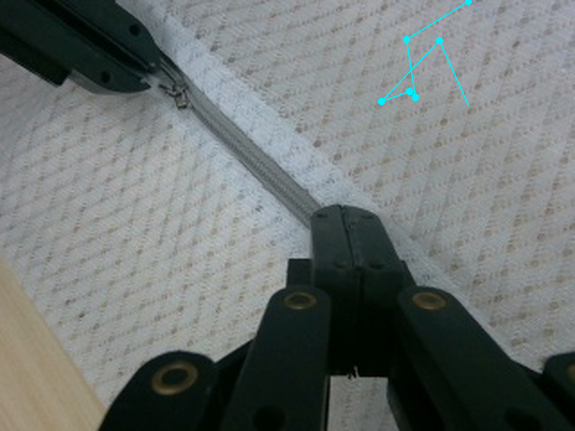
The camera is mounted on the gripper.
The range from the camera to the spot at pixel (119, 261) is 0.13 m.
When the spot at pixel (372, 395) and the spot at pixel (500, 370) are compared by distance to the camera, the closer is the spot at pixel (500, 370).
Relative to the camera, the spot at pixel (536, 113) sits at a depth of 0.10 m.
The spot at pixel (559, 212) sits 0.09 m from the camera.
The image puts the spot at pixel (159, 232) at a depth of 0.13 m.
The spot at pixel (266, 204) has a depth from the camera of 0.12 m.
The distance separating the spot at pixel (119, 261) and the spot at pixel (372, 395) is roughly 0.09 m.
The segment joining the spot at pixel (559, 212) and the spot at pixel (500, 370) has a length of 0.06 m.
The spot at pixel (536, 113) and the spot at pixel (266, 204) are 0.08 m apart.
